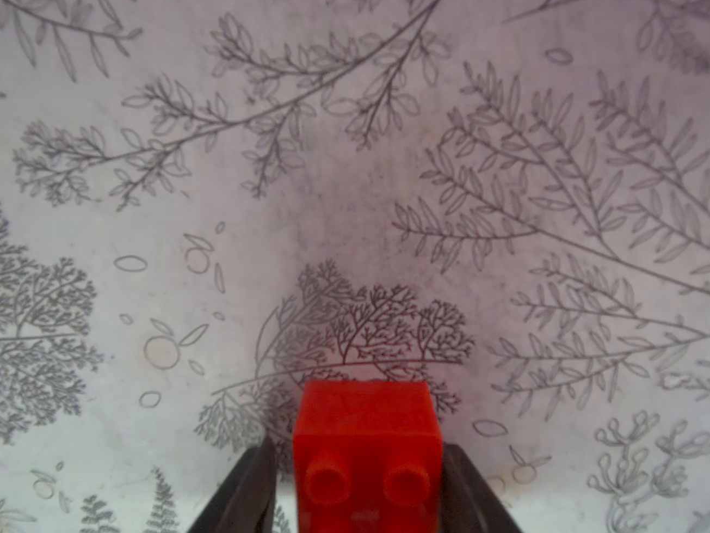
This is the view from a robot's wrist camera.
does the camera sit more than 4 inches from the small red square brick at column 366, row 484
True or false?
false

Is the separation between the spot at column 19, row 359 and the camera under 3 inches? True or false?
false

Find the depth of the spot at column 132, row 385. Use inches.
3.8

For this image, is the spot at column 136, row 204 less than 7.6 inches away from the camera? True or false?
true

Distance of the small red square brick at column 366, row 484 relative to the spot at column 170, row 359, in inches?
2.2

